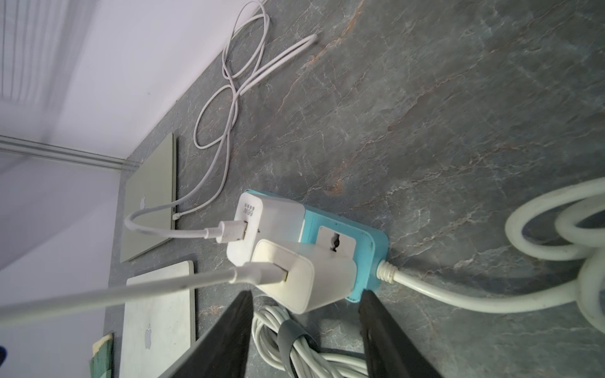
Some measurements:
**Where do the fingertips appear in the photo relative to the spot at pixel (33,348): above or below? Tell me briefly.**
The fingertips appear above the spot at pixel (33,348) in the photo.

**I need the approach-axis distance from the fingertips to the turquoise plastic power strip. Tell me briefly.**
Approximately 57mm.

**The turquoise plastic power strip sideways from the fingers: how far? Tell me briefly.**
About 47mm to the right.

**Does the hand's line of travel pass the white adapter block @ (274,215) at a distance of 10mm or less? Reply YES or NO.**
NO

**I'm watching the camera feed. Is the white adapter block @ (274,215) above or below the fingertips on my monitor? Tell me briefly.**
The white adapter block @ (274,215) appears above the fingertips in the camera image.

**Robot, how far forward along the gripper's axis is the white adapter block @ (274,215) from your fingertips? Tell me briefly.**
I'd say 67mm.

